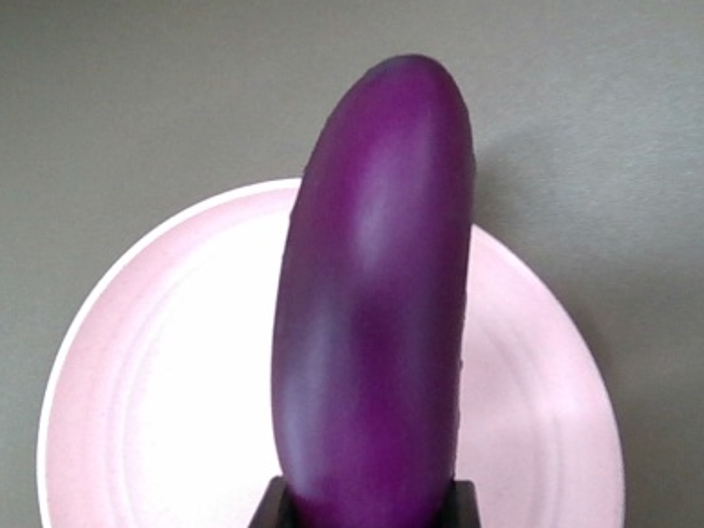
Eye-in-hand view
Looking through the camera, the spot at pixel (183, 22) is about 270 mm away.
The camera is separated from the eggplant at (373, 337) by 124 mm.
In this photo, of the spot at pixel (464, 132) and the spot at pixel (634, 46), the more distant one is the spot at pixel (634, 46).
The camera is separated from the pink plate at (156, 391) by 260 mm.
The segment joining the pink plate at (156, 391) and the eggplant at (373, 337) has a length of 158 mm.
